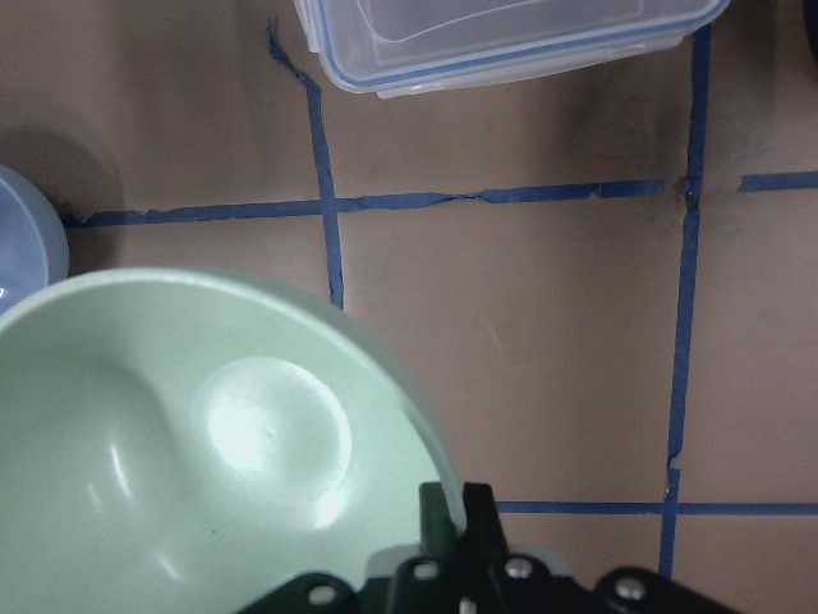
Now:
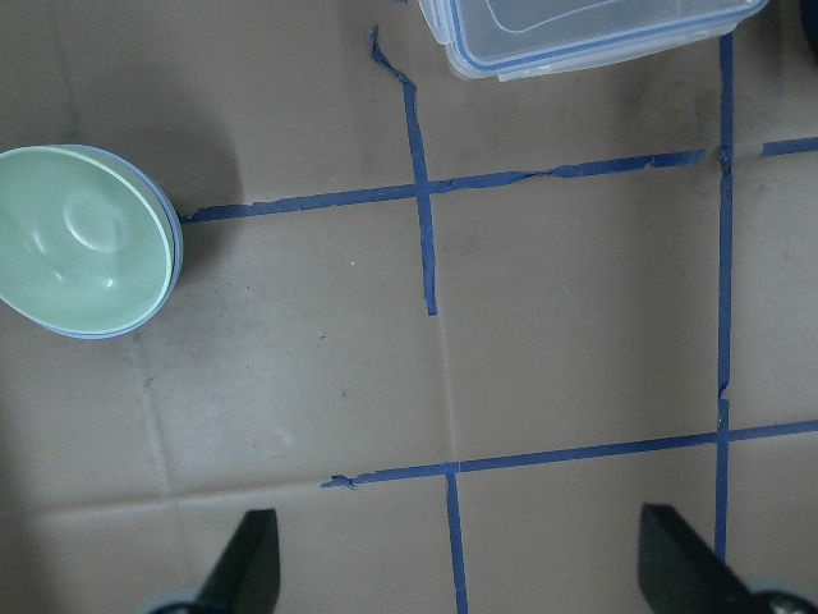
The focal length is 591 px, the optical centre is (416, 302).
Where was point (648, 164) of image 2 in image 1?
[594, 193]
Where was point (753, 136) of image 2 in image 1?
[730, 166]
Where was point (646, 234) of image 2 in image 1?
[587, 275]
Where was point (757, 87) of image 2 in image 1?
[739, 106]
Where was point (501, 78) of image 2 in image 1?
[382, 95]
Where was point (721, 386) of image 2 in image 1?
[671, 454]
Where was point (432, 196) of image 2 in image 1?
[340, 215]
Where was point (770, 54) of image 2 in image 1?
[759, 64]
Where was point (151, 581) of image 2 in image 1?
hidden
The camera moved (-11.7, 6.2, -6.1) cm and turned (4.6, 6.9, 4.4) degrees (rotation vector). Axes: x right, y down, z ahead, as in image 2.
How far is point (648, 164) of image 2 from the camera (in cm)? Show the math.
In image 1: (594, 193)
Lens distortion: small
With the camera's turn undone = (594, 193) rotated by (-4.6, -6.9, -4.4) degrees = (510, 234)
Disparity in x = 510 - 648 = -138 px
Pixels from centre = 510 - 416 = 94 px
Depth = (focal length * move right - pixels from centre * move ahead) / disparity = (591 * (-11.7) - 94 * (-6.1)) / (-138) = (-6914.7 - (-573.4)) / (-138) = -6341.3 / (-138) = 46.0 cm
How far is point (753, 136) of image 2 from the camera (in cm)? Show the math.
In image 1: (730, 166)
Lens distortion: small
With the camera's turn undone = (730, 166) rotated by (-4.6, -6.9, -4.4) degrees = (631, 202)
Disparity in x = 631 - 753 = -122 px
Pixels from centre = 631 - 416 = 215 px
Depth = (focal length * move right - pixels from centre * move ahead) / disparity = (591 * (-11.7) - 215 * (-6.1)) / (-122) = (-6914.7 - (-1311.5)) / (-122) = -5603.2 / (-122) = 45.9 cm
